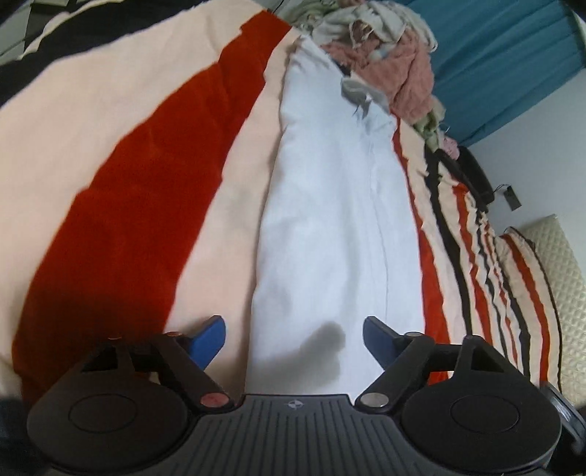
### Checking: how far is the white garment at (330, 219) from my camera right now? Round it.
roughly 24 cm

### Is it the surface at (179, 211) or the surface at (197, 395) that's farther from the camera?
the surface at (179, 211)

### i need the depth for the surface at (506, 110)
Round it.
roughly 145 cm

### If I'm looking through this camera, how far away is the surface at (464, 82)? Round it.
roughly 137 cm

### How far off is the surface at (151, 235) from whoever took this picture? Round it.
roughly 14 cm

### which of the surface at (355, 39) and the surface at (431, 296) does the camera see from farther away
the surface at (355, 39)

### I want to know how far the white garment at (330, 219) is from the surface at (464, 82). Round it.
roughly 202 cm

